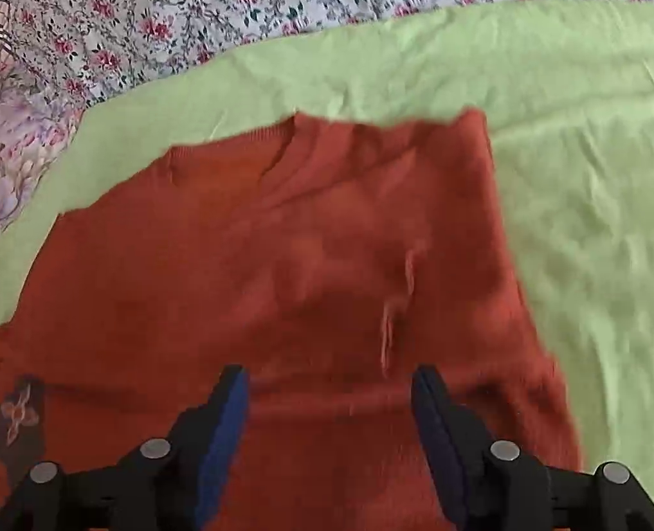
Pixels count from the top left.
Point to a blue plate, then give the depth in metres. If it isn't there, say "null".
null
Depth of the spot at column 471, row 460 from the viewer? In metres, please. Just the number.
0.07
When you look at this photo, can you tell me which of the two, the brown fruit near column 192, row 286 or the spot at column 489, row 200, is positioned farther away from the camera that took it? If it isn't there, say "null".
null
